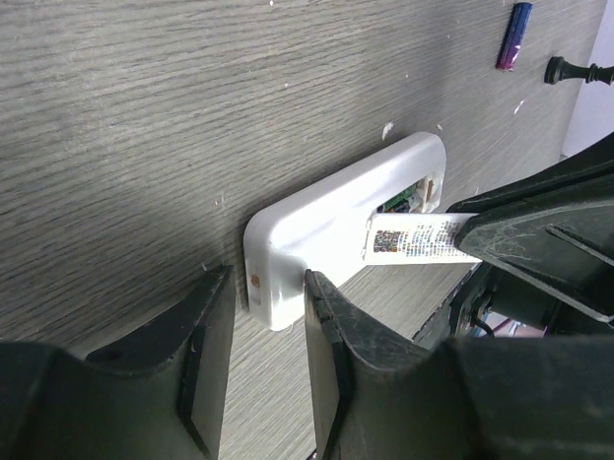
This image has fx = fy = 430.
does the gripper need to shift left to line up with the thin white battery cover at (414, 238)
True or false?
False.
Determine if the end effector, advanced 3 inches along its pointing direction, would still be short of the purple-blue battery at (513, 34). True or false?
True.
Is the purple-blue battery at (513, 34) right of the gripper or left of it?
It's right for the purple-blue battery at (513, 34).
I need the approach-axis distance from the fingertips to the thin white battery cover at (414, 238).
It's 3.1 centimeters.
